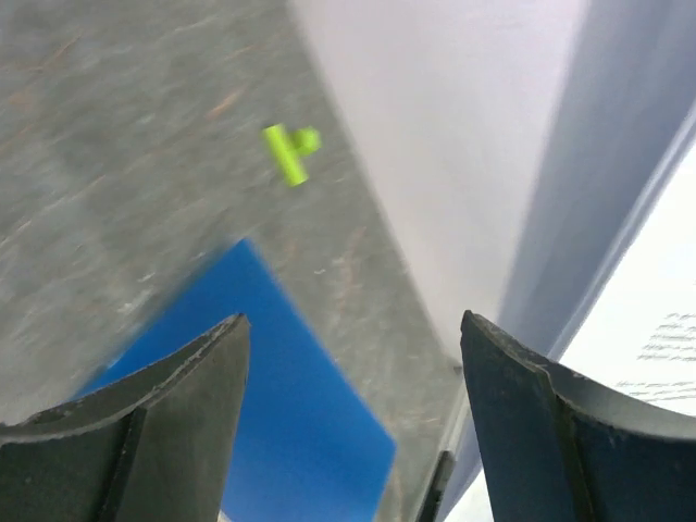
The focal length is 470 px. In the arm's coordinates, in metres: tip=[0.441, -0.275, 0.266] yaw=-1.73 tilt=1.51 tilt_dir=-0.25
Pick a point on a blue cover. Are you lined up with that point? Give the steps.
Blue cover: pixel (313, 451)
Where the gripper would land if lowered straight down: (13, 435)
Gap right in the image: about 0.274 m
Gap up in the image: about 0.037 m (as if seen from straight overhead; perspective puts the point's pixel below the landing spot)
Image right, in the arm's axes = (cos(yaw), sin(yaw)) = (cos(-1.73), sin(-1.73)) = (-0.159, -0.987)
Image up, in the arm's axes = (-sin(yaw), cos(yaw)) = (0.987, -0.159)
Move = gap right * image right + gap up * image up = 0.274 * (-0.159, -0.987) + 0.037 * (0.987, -0.159) = (-0.007, -0.276) m
Goal = tip + move = (0.441, -0.275) + (-0.007, -0.276) = (0.434, -0.551) m
Distance to move = sqrt((-0.007)^2 + (-0.276)^2) = 0.276 m
Lined up (within 0.02 m)? 0.276 >= 0.02, so no
